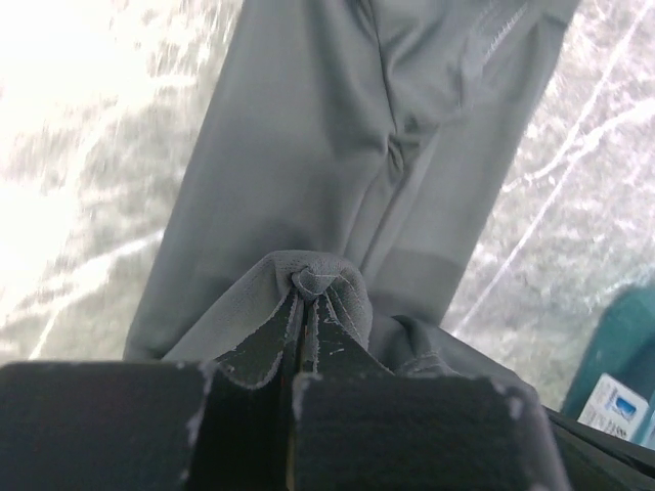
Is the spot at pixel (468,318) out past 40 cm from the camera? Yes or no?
no

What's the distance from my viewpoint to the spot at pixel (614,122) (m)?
The spot at pixel (614,122) sits about 0.338 m away.

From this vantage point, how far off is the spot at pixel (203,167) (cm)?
Close to 20.9 cm.

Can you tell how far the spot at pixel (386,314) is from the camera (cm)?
The camera is 28.9 cm from the spot at pixel (386,314).

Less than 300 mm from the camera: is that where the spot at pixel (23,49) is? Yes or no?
yes

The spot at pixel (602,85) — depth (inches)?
Looks like 12.5 in.

